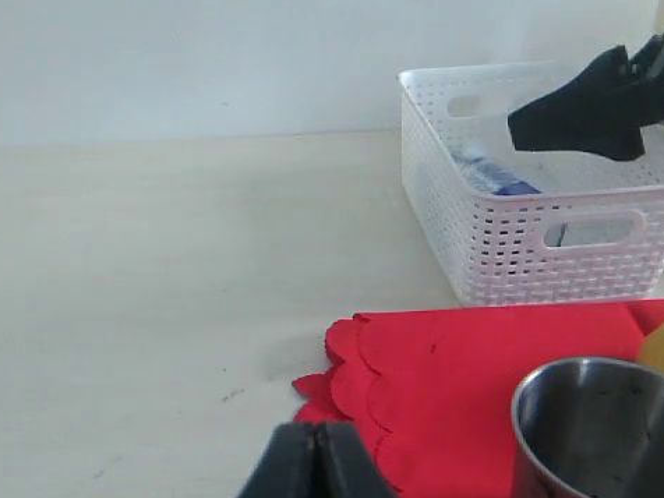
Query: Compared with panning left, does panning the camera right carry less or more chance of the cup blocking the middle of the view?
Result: more
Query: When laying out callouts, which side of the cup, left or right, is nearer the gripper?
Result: left
